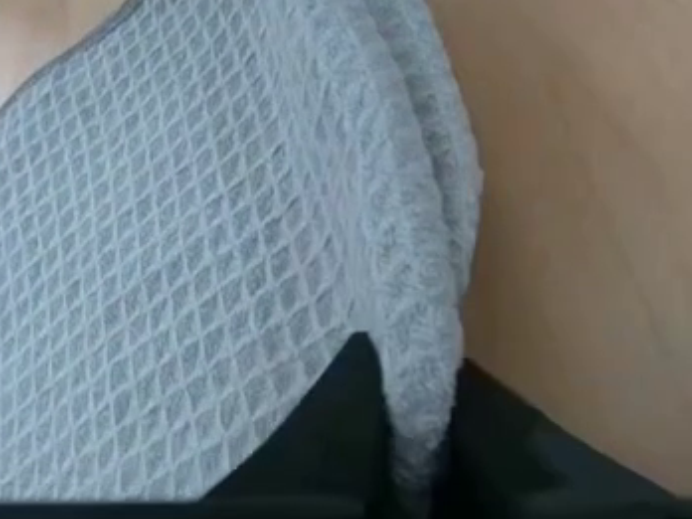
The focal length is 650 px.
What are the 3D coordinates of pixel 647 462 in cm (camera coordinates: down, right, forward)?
(2.9, 4.3, 9.2)

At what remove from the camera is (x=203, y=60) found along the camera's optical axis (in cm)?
17.2

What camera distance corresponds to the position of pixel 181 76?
0.18 metres

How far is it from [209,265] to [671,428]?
95 millimetres

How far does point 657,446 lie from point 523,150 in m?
0.05

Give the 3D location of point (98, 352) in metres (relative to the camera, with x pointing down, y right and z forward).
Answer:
(0.022, -0.059, 0.155)

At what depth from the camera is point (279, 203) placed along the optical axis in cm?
13.8

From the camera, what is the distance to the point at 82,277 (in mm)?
167

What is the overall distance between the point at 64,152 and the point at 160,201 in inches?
2.08

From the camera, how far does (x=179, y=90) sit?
0.17 meters

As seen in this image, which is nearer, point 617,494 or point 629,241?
point 617,494

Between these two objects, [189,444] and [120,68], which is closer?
[189,444]

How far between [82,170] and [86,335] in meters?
0.05

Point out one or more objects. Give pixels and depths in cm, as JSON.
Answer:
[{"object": "towel", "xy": [191, 235], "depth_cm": 15.1}]

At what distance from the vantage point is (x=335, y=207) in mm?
123

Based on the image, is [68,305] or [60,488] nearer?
[60,488]

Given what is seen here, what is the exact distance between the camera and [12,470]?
6.13 inches

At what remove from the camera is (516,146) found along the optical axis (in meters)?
0.11
